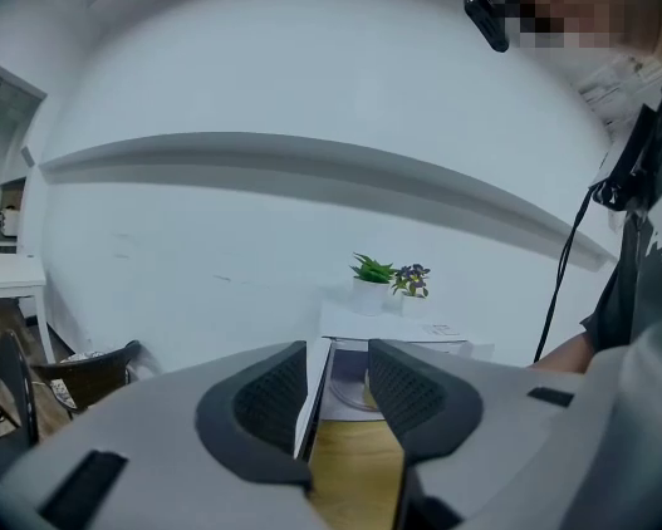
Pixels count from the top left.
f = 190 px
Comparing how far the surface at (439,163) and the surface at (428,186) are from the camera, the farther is the surface at (428,186).
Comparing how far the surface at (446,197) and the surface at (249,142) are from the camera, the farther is the surface at (446,197).
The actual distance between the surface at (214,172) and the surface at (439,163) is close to eighty-three centimetres.
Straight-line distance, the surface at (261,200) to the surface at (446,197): seventy-four centimetres.
